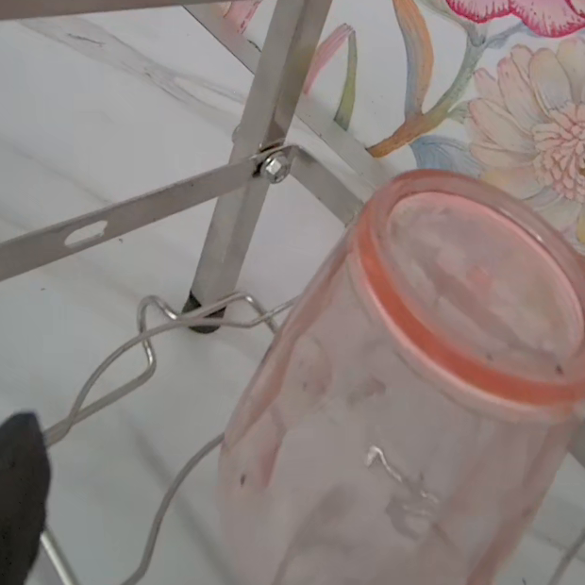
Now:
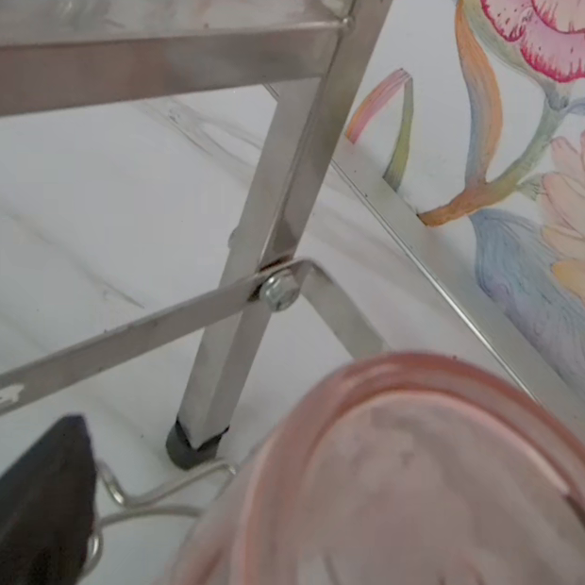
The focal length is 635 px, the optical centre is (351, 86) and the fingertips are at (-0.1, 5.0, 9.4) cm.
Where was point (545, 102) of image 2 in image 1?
[468, 40]
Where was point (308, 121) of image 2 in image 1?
[295, 33]
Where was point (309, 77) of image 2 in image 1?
out of view
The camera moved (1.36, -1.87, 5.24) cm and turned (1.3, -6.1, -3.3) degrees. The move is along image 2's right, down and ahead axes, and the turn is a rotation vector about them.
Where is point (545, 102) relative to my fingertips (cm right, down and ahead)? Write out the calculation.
In image 1: (468, 40)
Lens distortion: small, but non-square pixels can throw off triangulation
Depth by eye ≈ 30.7 cm
Right of the camera = (x - centre x) * depth / focal length = (545 - 351) * 30.7 / 635 = 9.4 cm
Down from the camera = (y - centre y) * depth / focal length = (102 - 86) * 30.7 / 635 = 0.8 cm
From the fingertips = (right, down, depth) - fingertips = (9.4, 0.8, 30.7) - (-0.1, 5.0, 9.4) = (9.5, -4.2, 21.3) cm
Between the fingers? no
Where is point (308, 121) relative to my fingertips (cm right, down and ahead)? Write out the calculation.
In image 1: (295, 33)
Lens distortion: small, but non-square pixels can throw off triangulation
Depth by eye ≈ 13.4 cm
Right of the camera = (x - centre x) * depth / focal length = (308 - 351) * 13.4 / 635 = -0.9 cm
Down from the camera = (y - centre y) * depth / focal length = (121 - 86) * 13.4 / 635 = 0.7 cm
From the fingertips = (right, down, depth) - fingertips = (-0.9, 0.7, 13.4) - (-0.1, 5.0, 9.4) = (-0.8, -4.3, 4.0) cm
Between the fingers? no
